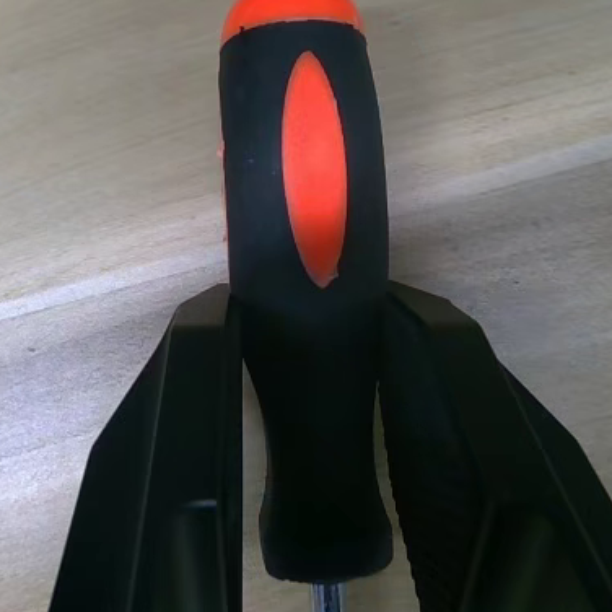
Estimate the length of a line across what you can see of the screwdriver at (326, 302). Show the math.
Real span ≈ 2.0 cm
Opposite edges: (241, 307), (382, 299)
Apparent span = √((382 - 241)² + (307 - 299)²) = 141 px
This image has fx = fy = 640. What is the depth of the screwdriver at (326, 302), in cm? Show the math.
Distance from the camera = focal length × real span / apparent span = 640 × 2.0 / 141 = 9.1 cm
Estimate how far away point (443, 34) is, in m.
0.12
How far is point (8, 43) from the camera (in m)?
0.14
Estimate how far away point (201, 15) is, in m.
0.13
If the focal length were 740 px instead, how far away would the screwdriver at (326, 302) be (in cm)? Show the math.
Distance from the camera = focal length × real span / apparent span = 740 × 2.0 / 141 = 10.5 cm
